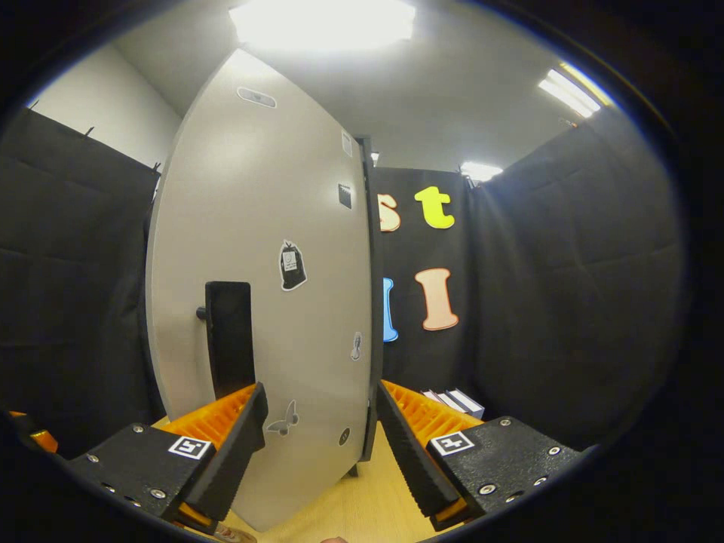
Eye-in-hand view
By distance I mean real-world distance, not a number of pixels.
Determine the distance from point column 215, row 414 to point column 354, row 341. Roughly is fine. Somewhere around 30 centimeters.
Let me know the depth of point column 386, row 246. Roughly is fine. Approximately 111 centimeters.
depth from camera for point column 355, row 359
Roughly is fine. Somewhere near 37 centimeters.
